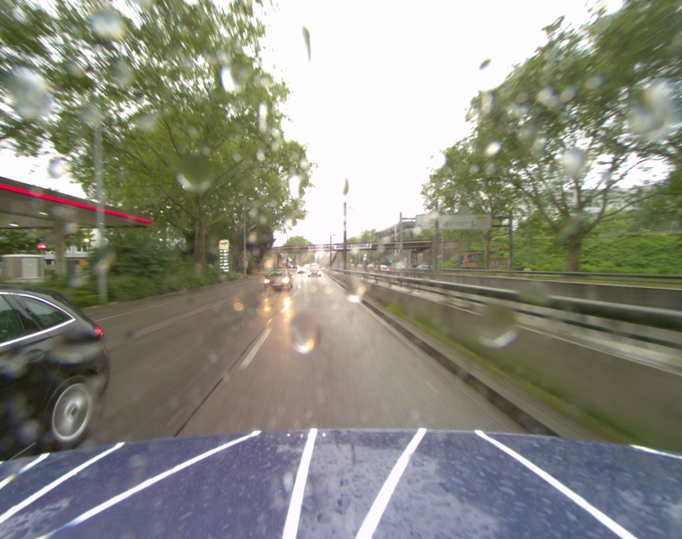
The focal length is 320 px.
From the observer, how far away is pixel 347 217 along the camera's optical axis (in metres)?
27.4

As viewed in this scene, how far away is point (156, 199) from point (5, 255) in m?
23.9

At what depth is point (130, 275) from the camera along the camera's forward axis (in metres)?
15.3

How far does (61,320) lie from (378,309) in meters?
8.65

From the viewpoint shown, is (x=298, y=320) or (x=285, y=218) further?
(x=285, y=218)

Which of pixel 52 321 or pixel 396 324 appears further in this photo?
pixel 396 324

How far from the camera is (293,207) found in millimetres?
49475

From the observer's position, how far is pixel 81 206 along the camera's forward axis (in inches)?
718

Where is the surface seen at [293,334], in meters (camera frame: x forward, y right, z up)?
(7.88, -1.22, -1.60)

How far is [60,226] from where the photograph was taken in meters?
22.4

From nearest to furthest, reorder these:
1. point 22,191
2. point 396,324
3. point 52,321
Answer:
point 52,321, point 396,324, point 22,191

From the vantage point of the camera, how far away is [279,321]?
973cm

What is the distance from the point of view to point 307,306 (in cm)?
1316

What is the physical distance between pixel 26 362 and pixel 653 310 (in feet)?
47.3

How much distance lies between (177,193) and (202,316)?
22761 millimetres

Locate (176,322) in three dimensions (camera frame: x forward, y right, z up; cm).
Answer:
(925, -496, -159)

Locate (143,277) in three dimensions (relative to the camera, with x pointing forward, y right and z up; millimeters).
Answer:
(15737, -10216, -415)

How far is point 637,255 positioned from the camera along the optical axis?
47.3 meters

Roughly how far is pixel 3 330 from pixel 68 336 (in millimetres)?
635

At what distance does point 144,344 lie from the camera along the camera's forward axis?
717cm

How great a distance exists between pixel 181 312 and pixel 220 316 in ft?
5.05

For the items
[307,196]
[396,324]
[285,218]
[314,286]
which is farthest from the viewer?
[307,196]

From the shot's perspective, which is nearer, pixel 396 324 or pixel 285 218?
pixel 396 324
